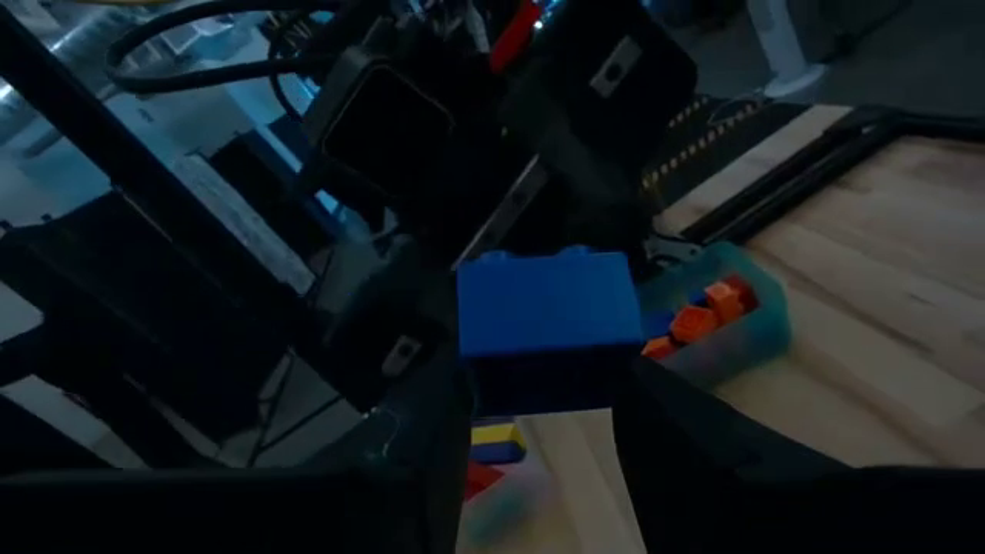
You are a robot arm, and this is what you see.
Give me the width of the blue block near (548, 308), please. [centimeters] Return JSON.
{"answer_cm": 3.2}
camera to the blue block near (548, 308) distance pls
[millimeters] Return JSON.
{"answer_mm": 89}
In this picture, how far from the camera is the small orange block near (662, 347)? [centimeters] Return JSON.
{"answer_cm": 51.2}
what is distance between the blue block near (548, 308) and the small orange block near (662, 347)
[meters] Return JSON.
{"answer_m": 0.457}
